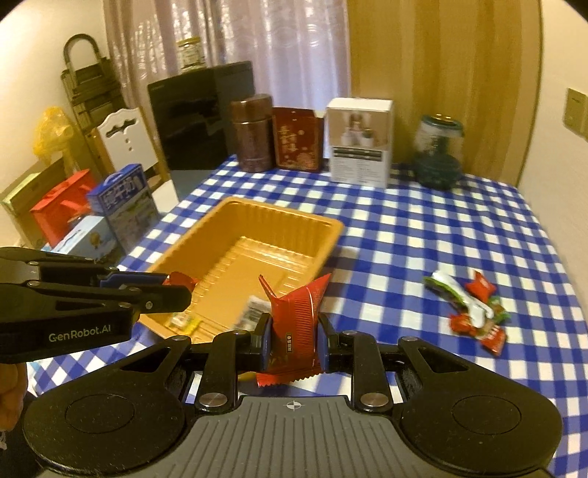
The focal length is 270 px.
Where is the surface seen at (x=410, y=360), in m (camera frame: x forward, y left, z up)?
(0.074, -0.036, -0.032)

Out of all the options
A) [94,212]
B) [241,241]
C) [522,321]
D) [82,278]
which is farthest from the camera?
[94,212]

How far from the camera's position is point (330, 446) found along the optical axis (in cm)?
4.3

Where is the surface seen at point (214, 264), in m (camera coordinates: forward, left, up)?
(0.444, 0.130, -0.015)

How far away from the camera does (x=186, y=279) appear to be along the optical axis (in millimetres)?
192

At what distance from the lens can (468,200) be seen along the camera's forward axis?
20.96 inches

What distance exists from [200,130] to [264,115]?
0.37 meters

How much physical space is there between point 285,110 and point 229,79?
0.39 metres

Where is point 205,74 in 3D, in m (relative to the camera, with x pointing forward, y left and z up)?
(0.708, 0.278, 0.576)

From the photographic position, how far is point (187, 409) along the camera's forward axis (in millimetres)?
54

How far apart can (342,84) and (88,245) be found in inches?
55.28

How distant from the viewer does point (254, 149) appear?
0.66 meters

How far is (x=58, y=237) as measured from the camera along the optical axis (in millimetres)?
853

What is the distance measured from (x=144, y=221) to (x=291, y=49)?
3.893ft

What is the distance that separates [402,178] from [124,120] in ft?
4.63

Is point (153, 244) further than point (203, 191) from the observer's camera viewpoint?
No

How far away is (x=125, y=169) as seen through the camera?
0.85m

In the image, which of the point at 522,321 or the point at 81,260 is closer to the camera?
the point at 81,260

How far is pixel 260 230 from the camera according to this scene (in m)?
0.47

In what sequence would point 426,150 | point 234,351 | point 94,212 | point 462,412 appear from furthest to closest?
1. point 94,212
2. point 426,150
3. point 234,351
4. point 462,412

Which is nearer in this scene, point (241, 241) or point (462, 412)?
point (462, 412)

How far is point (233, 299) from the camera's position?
0.39m

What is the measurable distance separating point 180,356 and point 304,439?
4.9cm
